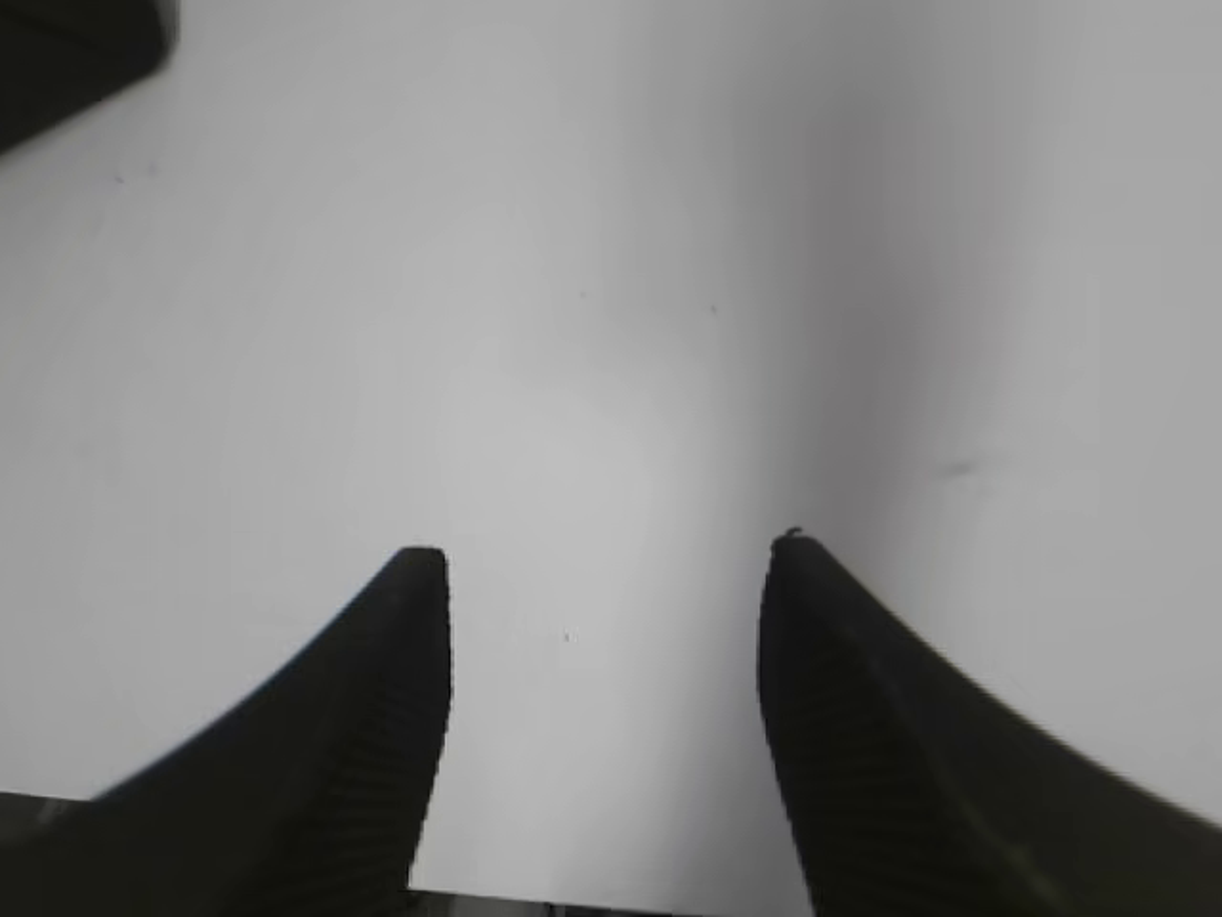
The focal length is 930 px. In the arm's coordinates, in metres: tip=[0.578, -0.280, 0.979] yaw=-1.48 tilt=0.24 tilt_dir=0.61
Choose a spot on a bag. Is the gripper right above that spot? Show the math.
Bag: at (67, 46)
Where the gripper would land: (667, 376)
Error right in the image ≈ -0.153 m
Error up in the image ≈ 0.094 m
Image right, in the arm's axes = (cos(yaw), sin(yaw)) = (cos(-1.48), sin(-1.48)) = (0.091, -0.996)
Image up, in the arm's axes = (-sin(yaw), cos(yaw)) = (0.996, 0.091)
Move = error right × image right + error up × image up = -0.153 × (0.091, -0.996) + 0.094 × (0.996, 0.091) = (0.080, 0.161) m
Goal = tip + move = (0.578, -0.280) + (0.080, 0.161) = (0.658, -0.119) m
Distance to move = √(0.080² + 0.161²) = 0.180 m
Lined up (within 0.02 m)? 0.180 ≥ 0.02, so no
